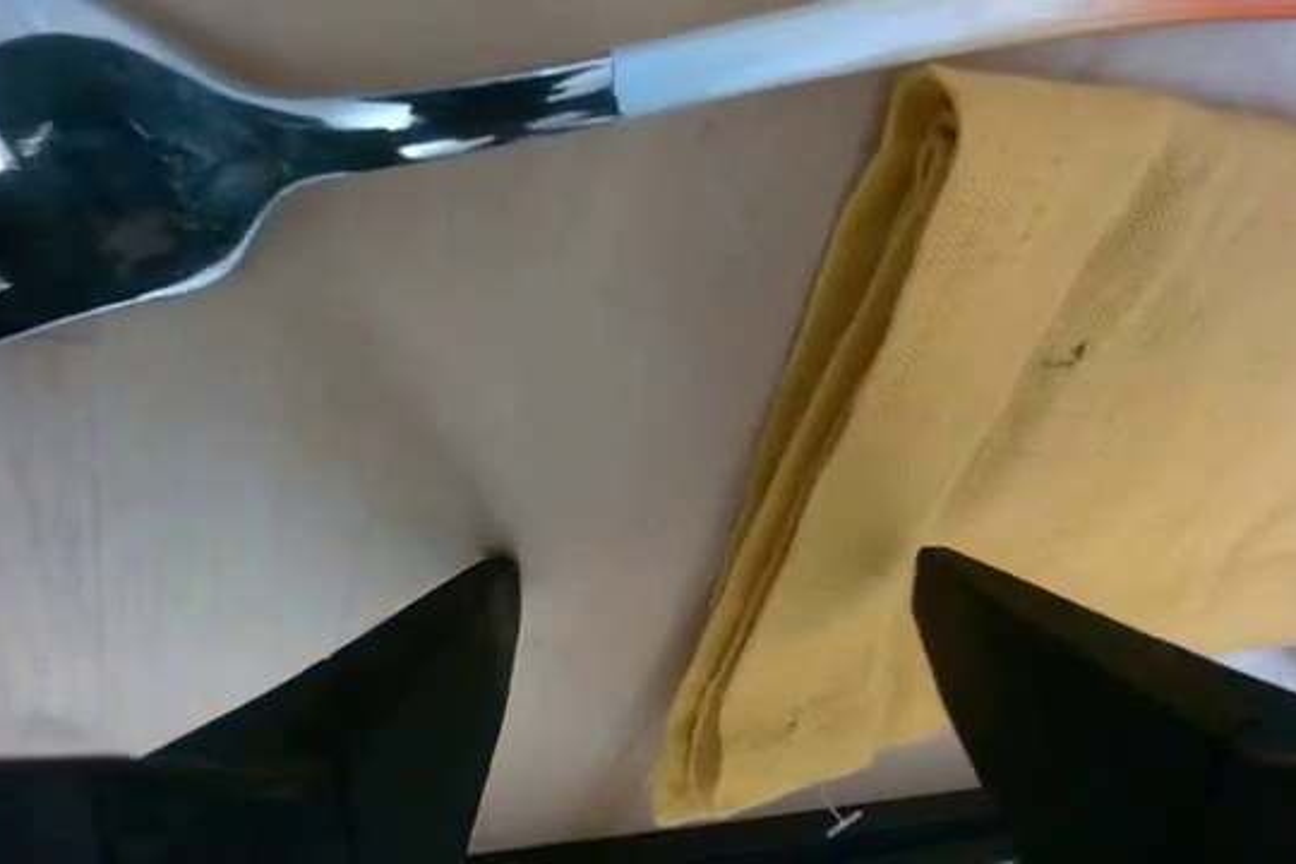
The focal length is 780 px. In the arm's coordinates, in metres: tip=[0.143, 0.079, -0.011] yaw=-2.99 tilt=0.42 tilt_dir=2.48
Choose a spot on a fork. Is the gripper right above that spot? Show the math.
Fork: at (104, 164)
Going straight down, the gripper lands at: (707, 576)
Offset right in the image ~ -0.054 m
Offset up in the image ~ 0.063 m
Image right, in the arm's axes = (cos(yaw), sin(yaw)) = (cos(-2.99), sin(-2.99)) = (-0.989, -0.151)
Image up, in the arm's axes = (-sin(yaw), cos(yaw)) = (0.151, -0.989)
Move = offset right * image right + offset up * image up = -0.054 * (-0.989, -0.151) + 0.063 * (0.151, -0.989) = (0.063, -0.054) m
Goal = tip + move = (0.143, 0.079) + (0.063, -0.054) = (0.206, 0.025) m
Distance to move = sqrt(0.063**2 + (-0.054)**2) = 0.083 m
Lined up (within 0.02 m)? 0.083 >= 0.02, so no
